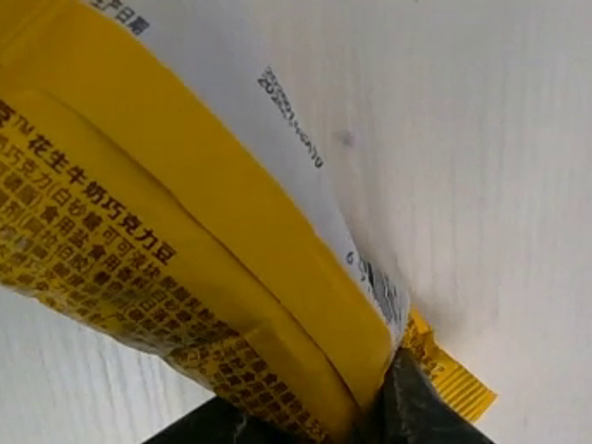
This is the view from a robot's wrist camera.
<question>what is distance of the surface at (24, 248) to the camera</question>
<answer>3.8 inches.</answer>
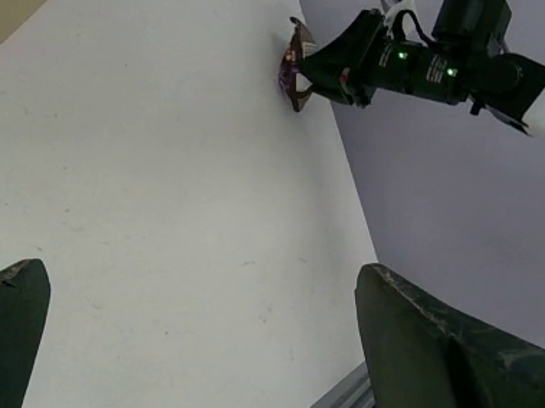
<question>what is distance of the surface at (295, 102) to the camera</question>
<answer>28.5 inches.</answer>
